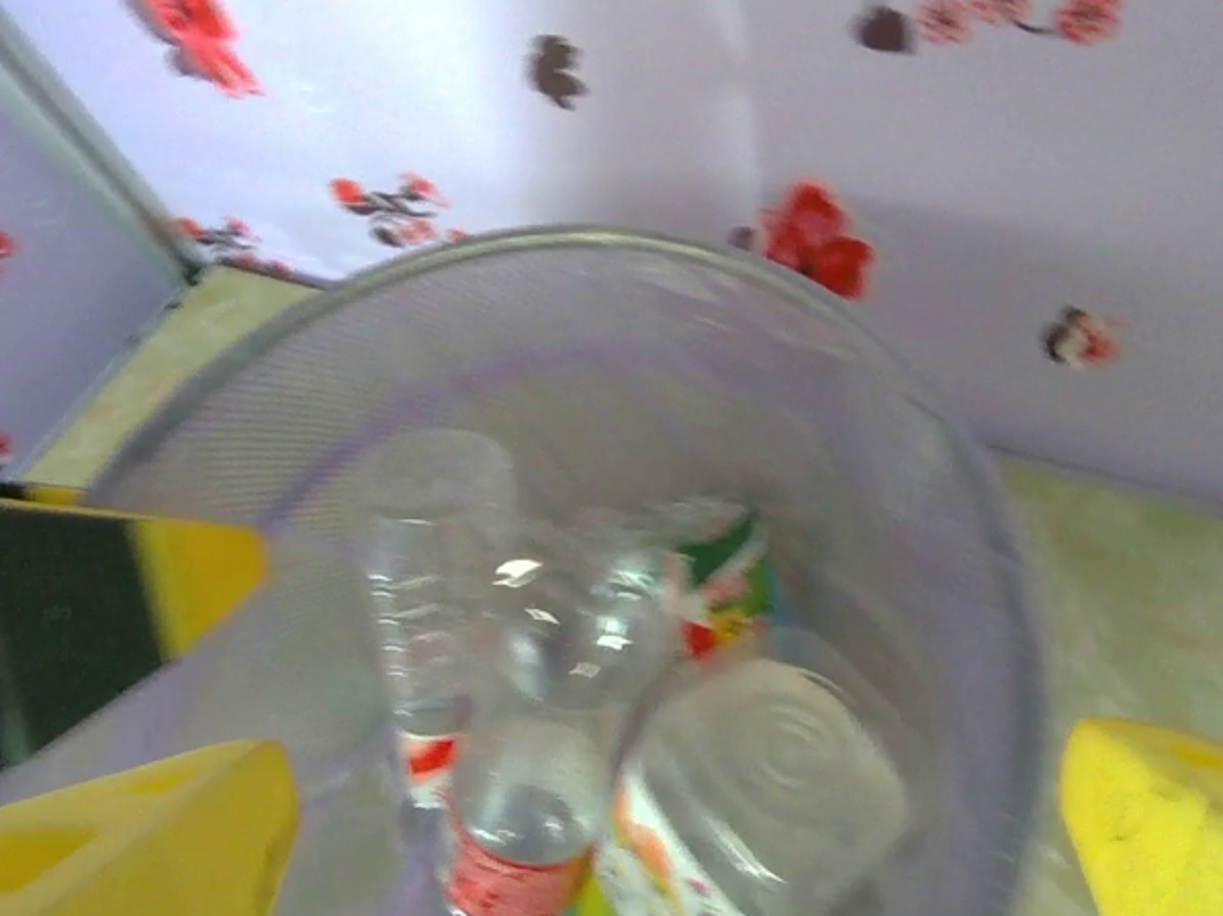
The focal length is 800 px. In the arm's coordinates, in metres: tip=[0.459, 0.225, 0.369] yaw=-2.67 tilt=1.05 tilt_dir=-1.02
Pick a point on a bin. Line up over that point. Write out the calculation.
Bin: at (596, 242)
Going straight down, the gripper lands at: (753, 900)
Offset right in the image ≈ -0.032 m
Offset up in the image ≈ 0.180 m
Image right, in the arm's axes = (cos(yaw), sin(yaw)) = (cos(-2.67), sin(-2.67)) = (-0.891, -0.454)
Image up, in the arm's axes = (-sin(yaw), cos(yaw)) = (0.454, -0.891)
Move = offset right · image right + offset up · image up = -0.032 · (-0.891, -0.454) + 0.180 · (0.454, -0.891) = (0.110, -0.146) m
Goal = tip + move = (0.459, 0.225) + (0.110, -0.146) = (0.569, 0.079) m
Distance to move = √(0.110² + (-0.146)²) = 0.183 m
Lined up to begin with (within 0.02 m)? 0.183 ≥ 0.02, so no
